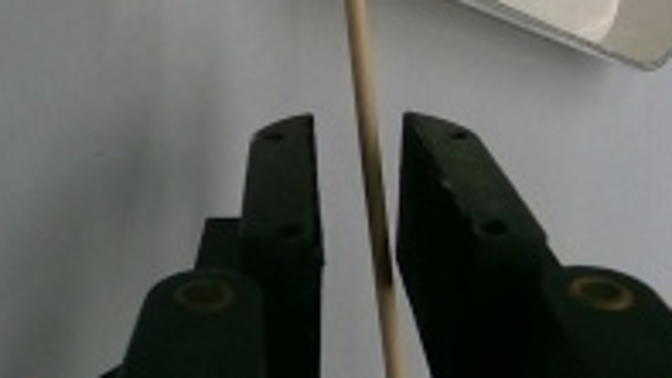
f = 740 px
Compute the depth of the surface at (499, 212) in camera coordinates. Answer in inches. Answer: 3.0 inches
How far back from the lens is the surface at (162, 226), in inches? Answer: 4.8 inches
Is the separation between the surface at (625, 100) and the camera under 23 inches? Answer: Yes
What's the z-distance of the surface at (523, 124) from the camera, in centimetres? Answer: 19.6 centimetres
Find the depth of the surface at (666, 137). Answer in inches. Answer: 10.2 inches
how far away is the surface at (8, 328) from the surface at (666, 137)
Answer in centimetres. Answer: 22.4 centimetres
